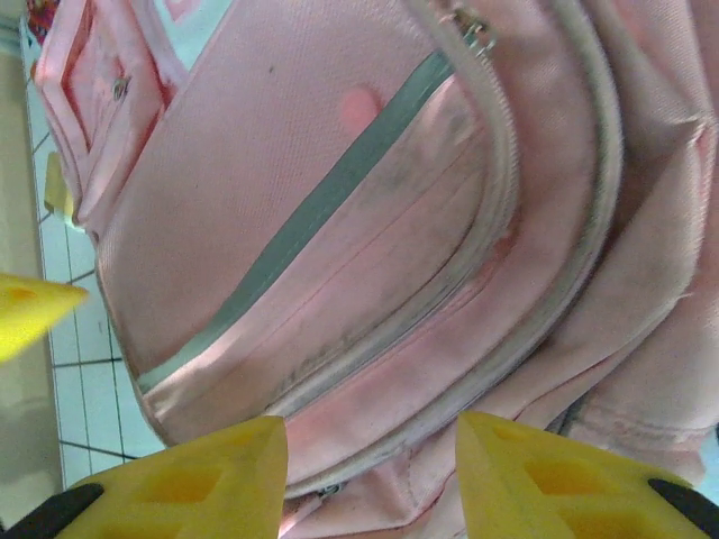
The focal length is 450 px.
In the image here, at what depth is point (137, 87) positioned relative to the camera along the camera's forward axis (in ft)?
0.740

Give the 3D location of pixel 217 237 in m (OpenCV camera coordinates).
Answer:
(-0.062, -0.016, 0.193)

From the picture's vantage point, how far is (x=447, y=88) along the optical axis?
0.396 ft

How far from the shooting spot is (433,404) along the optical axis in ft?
0.476

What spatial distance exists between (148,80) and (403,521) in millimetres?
234

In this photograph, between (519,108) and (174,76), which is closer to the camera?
(519,108)

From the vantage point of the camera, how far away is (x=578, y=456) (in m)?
0.070

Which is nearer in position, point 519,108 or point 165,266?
point 519,108

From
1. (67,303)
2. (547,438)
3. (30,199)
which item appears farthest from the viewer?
(30,199)

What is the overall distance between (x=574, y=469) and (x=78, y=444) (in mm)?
637

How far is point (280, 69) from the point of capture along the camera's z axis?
0.529 ft

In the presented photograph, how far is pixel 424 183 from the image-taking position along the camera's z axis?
127mm

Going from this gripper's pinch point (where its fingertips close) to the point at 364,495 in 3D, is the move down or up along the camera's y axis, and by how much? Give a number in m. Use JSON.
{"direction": "down", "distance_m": 0.052}

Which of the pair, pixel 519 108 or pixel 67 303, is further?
pixel 67 303

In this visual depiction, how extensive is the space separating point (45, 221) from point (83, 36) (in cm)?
40.7

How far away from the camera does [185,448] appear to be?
2.99 inches

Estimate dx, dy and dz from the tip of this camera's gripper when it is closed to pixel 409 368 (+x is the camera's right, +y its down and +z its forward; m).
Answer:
(0.015, -0.003, 0.055)

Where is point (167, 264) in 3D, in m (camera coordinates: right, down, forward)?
(-0.094, -0.005, 0.218)

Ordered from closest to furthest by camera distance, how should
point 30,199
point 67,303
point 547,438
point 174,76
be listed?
point 547,438 < point 67,303 < point 174,76 < point 30,199

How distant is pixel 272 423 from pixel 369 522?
4.28 inches

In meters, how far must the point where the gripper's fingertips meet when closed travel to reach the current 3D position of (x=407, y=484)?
0.083

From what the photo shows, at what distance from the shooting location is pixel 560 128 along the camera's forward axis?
0.119m

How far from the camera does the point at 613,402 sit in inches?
4.60

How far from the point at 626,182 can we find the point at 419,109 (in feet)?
0.194

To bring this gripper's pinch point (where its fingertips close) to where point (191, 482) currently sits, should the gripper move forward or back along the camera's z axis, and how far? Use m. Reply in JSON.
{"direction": "back", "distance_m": 0.021}

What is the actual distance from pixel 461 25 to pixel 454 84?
16 millimetres

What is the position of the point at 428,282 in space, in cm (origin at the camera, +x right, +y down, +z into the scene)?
(2.0, 0.2, 13.0)
